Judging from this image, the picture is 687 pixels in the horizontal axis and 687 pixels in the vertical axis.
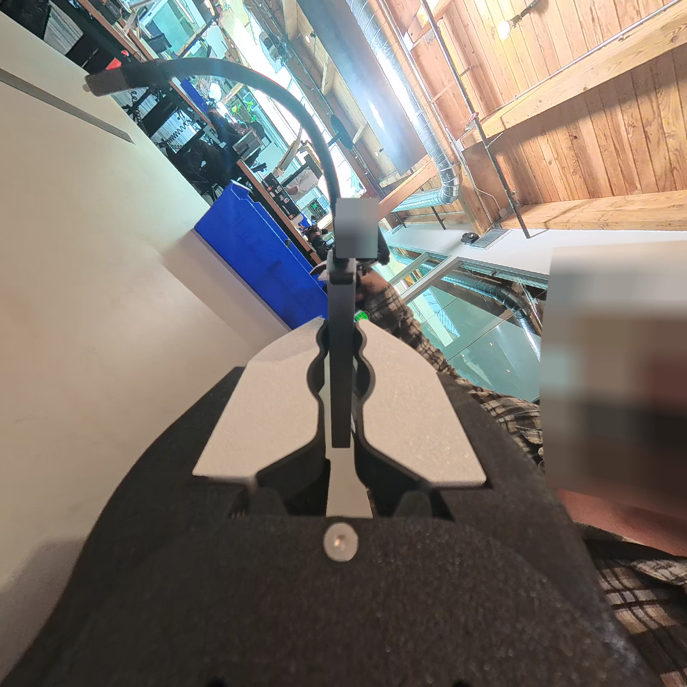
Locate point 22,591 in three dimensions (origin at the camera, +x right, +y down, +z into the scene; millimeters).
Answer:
(-107, 82, 96)

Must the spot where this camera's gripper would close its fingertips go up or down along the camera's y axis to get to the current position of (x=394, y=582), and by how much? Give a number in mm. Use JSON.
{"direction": "down", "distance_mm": 47}

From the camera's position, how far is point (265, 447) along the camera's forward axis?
2.72 inches

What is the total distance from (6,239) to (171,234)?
23.3 cm

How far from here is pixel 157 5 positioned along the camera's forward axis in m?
3.83

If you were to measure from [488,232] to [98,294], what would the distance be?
15.964ft

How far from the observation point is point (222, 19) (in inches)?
196.46

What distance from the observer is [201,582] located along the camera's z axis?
0.04 meters

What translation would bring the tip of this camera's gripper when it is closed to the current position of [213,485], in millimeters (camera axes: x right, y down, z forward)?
(-27, 40, -82)

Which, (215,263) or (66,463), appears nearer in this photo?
(66,463)

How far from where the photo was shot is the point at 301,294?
55.7 cm

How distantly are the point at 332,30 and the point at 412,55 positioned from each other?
0.98m

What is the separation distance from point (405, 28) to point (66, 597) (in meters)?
5.04

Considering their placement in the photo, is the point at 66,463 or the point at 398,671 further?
the point at 66,463

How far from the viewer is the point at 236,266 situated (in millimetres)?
525

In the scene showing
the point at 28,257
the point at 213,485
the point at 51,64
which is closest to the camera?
the point at 213,485

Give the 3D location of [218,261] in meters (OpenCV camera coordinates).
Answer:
(-0.211, -0.138, 0.486)

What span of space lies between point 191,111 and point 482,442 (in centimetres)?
424.3

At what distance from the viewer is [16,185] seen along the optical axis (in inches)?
8.42

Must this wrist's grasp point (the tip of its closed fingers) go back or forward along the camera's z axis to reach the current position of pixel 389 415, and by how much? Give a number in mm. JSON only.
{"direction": "back", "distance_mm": 65}

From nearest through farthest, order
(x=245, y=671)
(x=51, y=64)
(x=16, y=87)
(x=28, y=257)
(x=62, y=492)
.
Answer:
(x=245, y=671)
(x=62, y=492)
(x=28, y=257)
(x=16, y=87)
(x=51, y=64)

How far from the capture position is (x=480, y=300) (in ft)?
15.60

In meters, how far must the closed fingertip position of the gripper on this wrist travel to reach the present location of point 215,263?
0.40

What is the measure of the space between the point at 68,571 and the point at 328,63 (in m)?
6.85

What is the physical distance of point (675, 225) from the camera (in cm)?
221.1

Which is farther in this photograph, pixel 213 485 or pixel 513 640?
pixel 213 485

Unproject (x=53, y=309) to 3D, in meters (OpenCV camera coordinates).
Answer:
(-0.174, -0.020, 0.172)
